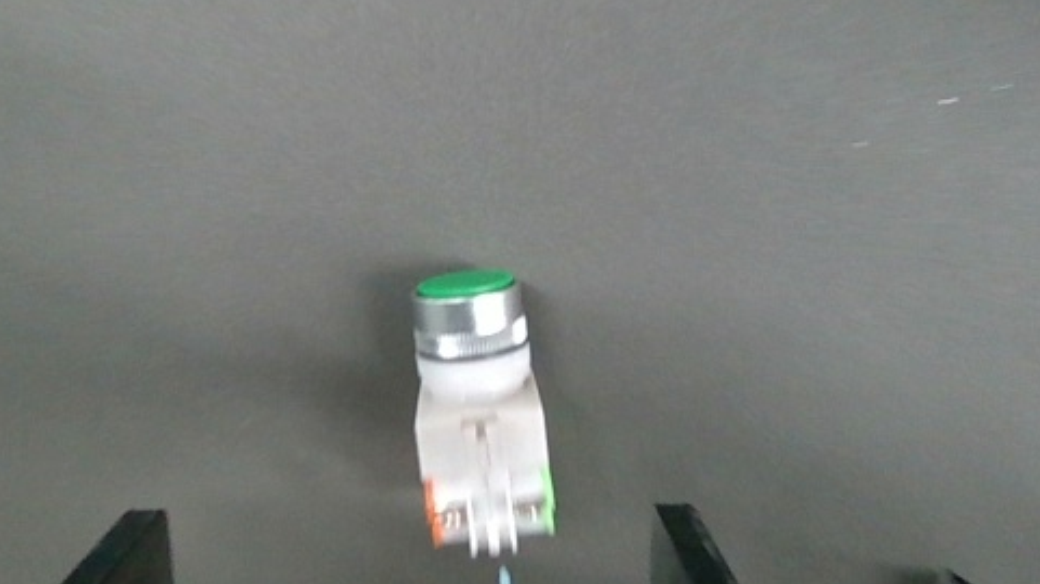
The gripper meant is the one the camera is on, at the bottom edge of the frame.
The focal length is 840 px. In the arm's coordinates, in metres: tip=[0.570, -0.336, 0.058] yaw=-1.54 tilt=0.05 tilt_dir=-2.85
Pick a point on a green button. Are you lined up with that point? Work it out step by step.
Green button: pixel (472, 416)
Where the gripper would land: (421, 494)
Offset right in the picture ~ 0.013 m
Offset up in the picture ~ 0.019 m
Picture right, in the arm's axes = (cos(yaw), sin(yaw)) = (cos(-1.54), sin(-1.54)) = (0.031, -1.000)
Picture up, in the arm's axes = (-sin(yaw), cos(yaw)) = (1.000, 0.031)
Move = offset right * picture right + offset up * picture up = 0.013 * (0.031, -1.000) + 0.019 * (1.000, 0.031) = (0.019, -0.012) m
Goal = tip + move = (0.570, -0.336) + (0.019, -0.012) = (0.589, -0.348) m
Distance to move = sqrt(0.019**2 + (-0.012)**2) = 0.022 m
Lined up (within 0.02 m)? 0.022 >= 0.02, so no
